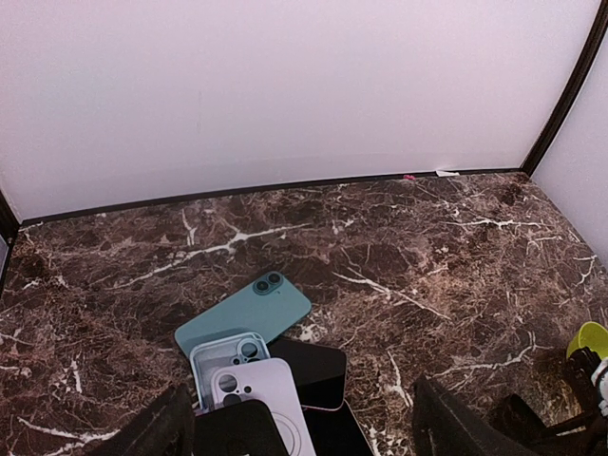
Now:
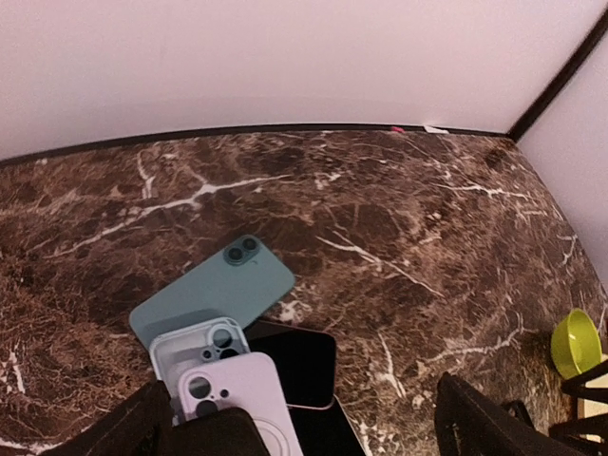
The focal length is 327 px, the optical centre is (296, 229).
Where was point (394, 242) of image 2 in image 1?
[403, 275]
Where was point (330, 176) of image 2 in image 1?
[345, 222]
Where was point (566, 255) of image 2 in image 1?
[584, 274]
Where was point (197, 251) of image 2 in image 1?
[232, 285]
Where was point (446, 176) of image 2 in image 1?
[455, 214]
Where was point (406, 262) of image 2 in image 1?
[414, 291]
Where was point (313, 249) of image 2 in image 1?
[330, 282]
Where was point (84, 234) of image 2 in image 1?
[138, 271]
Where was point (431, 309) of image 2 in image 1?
[438, 330]
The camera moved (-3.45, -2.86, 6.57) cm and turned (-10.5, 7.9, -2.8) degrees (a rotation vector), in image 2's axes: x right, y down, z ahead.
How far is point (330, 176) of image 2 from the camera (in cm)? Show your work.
Same point in image 1: (345, 222)
Lens distortion: small
Without the rotation = (345, 222) rotated by (10.5, -7.9, 2.8) degrees = (302, 163)
Parallax in x = 302 - 330 = -28 px
Pixels from centre = 302 - 296 = 6 px
Depth = (focal length · move right - pixels from centre · move ahead) / parallax = (327 · (-3.45) - 6 · 6.57) / (-28) = (-1128.15 - 39.42) / (-28) = -1167.57 / (-28) = 41.7 cm
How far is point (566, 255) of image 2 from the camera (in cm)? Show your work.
Same point in image 1: (584, 274)
Lens distortion: too large to triangulate
Depth by eye ≈ 50.0 cm
